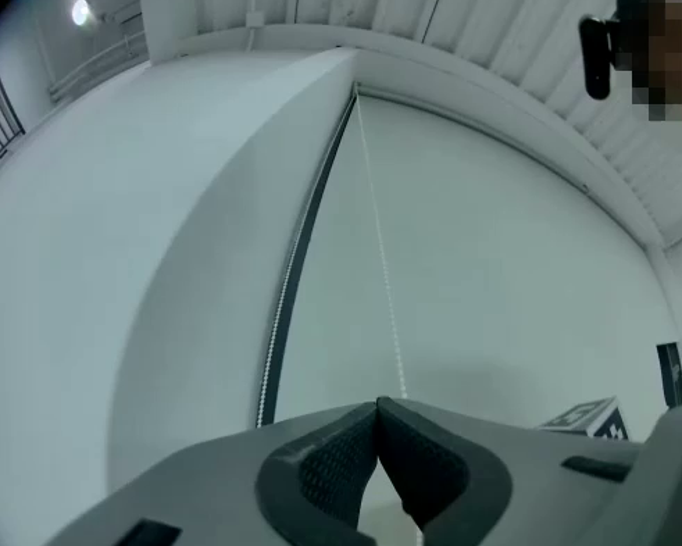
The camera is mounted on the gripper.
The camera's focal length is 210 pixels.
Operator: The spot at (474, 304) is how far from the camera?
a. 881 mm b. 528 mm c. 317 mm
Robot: c
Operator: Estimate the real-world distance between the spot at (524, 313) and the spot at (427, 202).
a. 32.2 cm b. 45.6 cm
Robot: a
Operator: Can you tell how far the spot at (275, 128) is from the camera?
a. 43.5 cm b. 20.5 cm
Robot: b
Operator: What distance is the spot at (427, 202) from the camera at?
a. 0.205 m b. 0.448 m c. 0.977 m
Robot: b
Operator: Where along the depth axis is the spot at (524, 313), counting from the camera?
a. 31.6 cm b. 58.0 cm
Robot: a
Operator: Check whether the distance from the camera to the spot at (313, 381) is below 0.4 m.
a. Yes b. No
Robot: a
